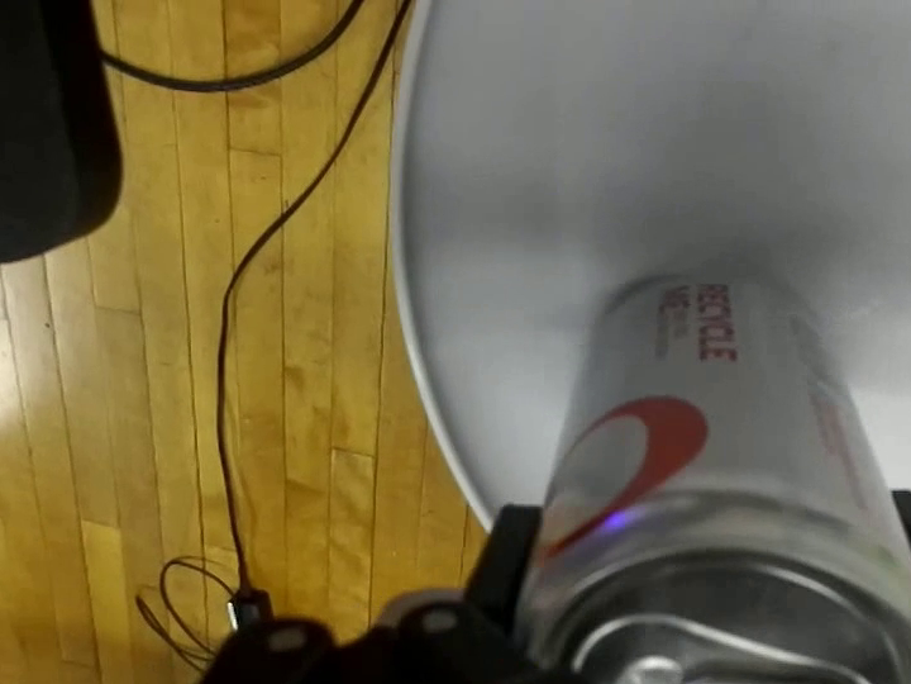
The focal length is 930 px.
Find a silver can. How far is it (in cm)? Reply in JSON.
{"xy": [726, 506], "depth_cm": 12.7}
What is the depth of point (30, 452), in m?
1.340
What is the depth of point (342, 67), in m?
0.992
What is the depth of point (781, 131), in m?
0.180
